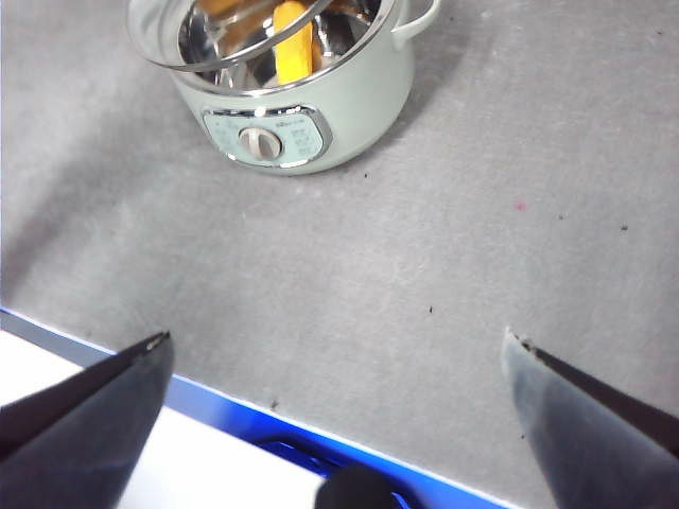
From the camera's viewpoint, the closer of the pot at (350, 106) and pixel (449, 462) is pixel (449, 462).
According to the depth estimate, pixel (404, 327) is 42.6 cm from the camera.
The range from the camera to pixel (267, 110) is 41.6 cm.
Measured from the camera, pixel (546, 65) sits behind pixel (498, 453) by 15.3 cm.
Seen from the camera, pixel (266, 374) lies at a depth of 43.2 cm.
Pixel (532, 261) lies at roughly 42.9 cm from the camera.
